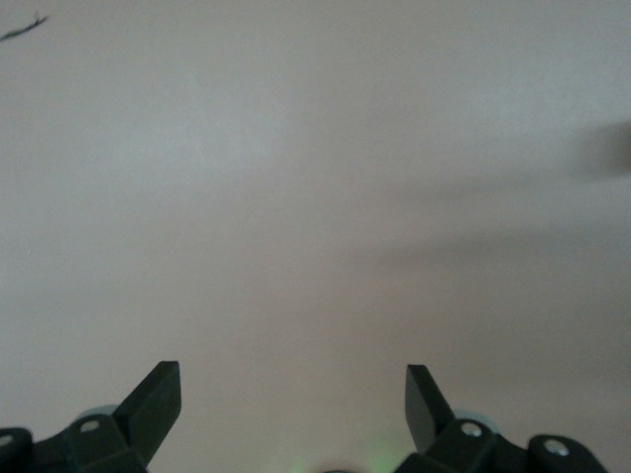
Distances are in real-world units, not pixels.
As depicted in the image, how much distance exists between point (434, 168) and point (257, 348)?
1.357 ft

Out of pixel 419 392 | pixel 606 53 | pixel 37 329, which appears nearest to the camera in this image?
pixel 419 392

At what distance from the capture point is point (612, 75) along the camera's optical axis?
0.555 metres

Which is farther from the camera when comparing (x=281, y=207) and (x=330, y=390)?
(x=330, y=390)

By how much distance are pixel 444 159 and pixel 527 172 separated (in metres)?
0.129

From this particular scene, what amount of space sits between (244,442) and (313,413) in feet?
0.459

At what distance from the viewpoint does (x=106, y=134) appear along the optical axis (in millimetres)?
595

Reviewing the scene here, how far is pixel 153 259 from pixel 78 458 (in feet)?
1.898

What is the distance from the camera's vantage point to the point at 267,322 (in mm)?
645

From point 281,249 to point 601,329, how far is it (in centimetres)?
54.6

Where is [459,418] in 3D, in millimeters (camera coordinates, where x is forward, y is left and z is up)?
(107, -41, -52)

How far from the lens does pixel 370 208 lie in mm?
602

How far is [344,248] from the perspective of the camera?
2.022ft

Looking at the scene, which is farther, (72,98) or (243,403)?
(243,403)

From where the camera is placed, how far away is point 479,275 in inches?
24.29

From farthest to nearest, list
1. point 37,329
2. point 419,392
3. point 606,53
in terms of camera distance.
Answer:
point 37,329
point 606,53
point 419,392

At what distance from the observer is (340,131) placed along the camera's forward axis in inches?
22.92

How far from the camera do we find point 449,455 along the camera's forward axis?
3.67 inches

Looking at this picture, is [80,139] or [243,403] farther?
[243,403]

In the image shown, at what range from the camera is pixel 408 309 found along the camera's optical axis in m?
0.632

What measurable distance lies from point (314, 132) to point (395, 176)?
141 mm

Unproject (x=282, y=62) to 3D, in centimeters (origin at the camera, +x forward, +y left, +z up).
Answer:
(56.7, 4.9, 25.5)

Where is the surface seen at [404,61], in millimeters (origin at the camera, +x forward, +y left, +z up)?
(561, -130, 255)
